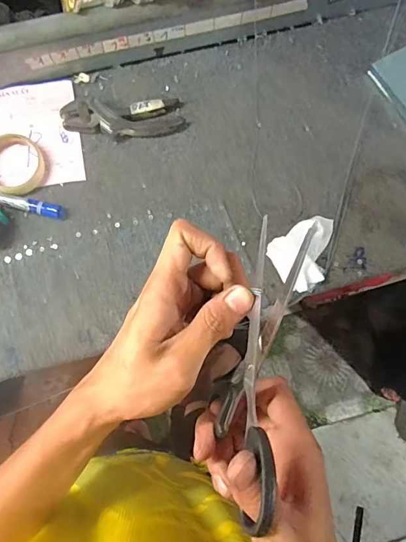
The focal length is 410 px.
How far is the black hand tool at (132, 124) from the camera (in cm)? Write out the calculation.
Opposite edges: (60, 118), (185, 118)
Physical span across the view ≈ 18.6 cm
Span in the image = 185 - 60 = 125 px
Depth = focal length × physical span / span in the image = 410 × 18.6 / 125 = 61.0 cm
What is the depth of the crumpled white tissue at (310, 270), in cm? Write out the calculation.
Opposite edges: (300, 221), (299, 293)
Physical span across the view ≈ 10.2 cm
Span in the image = √((300 - 299)² + (293 - 221)²) = 72 px
Depth = focal length × physical span / span in the image = 410 × 10.2 / 72 = 58.1 cm
